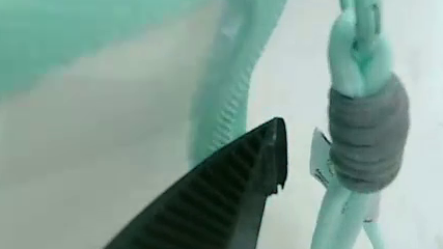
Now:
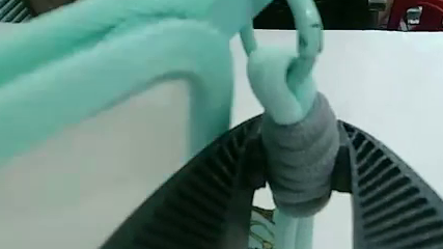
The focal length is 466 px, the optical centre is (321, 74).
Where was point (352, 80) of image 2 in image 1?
[420, 22]
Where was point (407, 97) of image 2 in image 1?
out of view
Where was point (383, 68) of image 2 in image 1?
out of view
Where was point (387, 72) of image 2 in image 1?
out of view
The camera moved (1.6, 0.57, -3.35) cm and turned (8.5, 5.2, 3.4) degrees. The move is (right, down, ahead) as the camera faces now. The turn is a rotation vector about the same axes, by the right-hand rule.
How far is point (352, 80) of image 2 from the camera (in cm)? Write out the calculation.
Same point in image 1: (420, 22)
Lens distortion: small
With the camera's turn undone = (420, 22) rotated by (-8.5, -5.2, -3.4) degrees = (375, 87)
Shift in x = 375 − 352 = 23 px
Pixels from centre = 375 − 321 = 54 px
Depth = (focal length × move right − pixels from centre × move ahead) / shift = (466 × 1.6 − 54 × (-3.35)) / 23 = (745.6 − (-180.9)) / 23 = 926.5 / 23 = 40.3 cm
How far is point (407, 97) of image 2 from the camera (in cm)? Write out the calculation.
Same point in image 1: out of view, so can't triangulate
Depth by eye ≈ 38.7 cm
